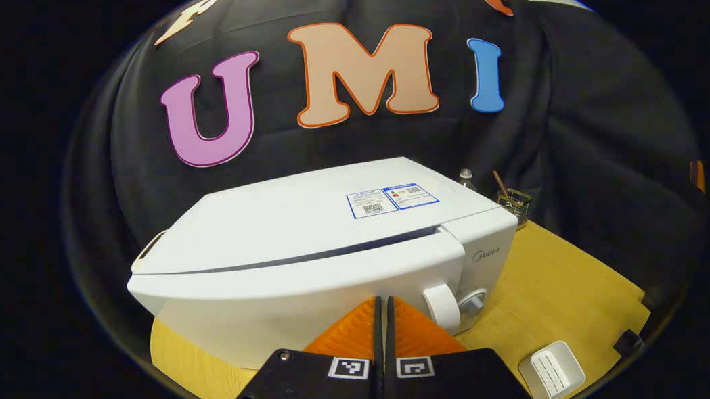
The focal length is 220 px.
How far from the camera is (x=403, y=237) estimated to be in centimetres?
15.4

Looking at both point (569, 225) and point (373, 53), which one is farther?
point (569, 225)

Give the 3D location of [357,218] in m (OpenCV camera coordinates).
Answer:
(0.002, 0.018, 0.184)

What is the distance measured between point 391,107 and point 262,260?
0.45 m

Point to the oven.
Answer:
(552, 369)

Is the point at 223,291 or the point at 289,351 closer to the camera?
the point at 289,351

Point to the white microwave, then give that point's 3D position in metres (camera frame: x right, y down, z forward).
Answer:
[302,243], at (-0.040, 0.037, 0.157)

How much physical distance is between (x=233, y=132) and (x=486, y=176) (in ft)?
2.38

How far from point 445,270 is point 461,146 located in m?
0.52

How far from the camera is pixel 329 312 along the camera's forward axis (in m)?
0.13

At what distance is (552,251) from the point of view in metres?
0.34

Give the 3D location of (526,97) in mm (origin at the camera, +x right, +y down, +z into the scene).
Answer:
(561, -411, 482)

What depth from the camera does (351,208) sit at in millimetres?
201

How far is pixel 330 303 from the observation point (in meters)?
0.12

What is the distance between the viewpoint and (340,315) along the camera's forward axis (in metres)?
0.13

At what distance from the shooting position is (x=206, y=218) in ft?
0.73

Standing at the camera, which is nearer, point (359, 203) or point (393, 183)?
point (359, 203)

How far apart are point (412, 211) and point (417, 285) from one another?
0.07 metres

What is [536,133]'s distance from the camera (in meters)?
0.56
